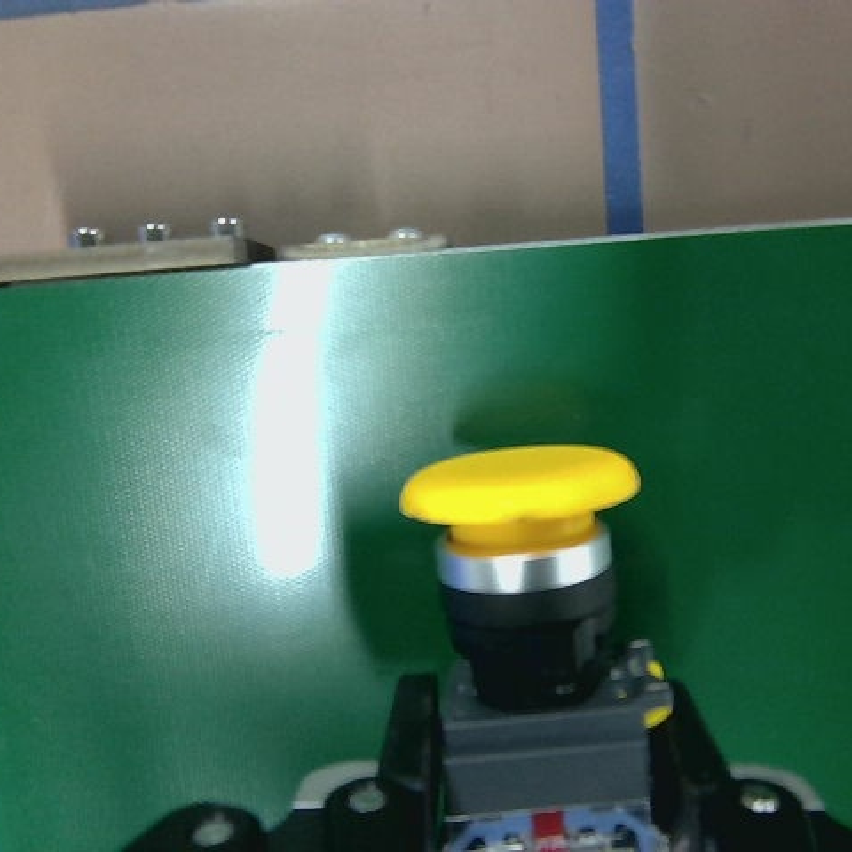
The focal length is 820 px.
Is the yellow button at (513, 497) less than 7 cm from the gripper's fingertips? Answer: Yes.
